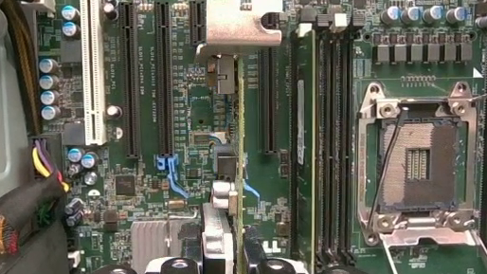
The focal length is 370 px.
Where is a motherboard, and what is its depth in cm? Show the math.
Pixel: (333, 137)
Endpoints: (44, 126), (485, 121)
Size in the image = √((485 - 44)² + (126 - 121)²) = 441 px
Physical size ≈ 27.3 cm
Depth = focal length × physical size / size in the image = 370 × 27.3 / 441 = 22.9 cm
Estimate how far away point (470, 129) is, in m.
0.23
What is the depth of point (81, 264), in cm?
23.1
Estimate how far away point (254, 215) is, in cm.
23.2
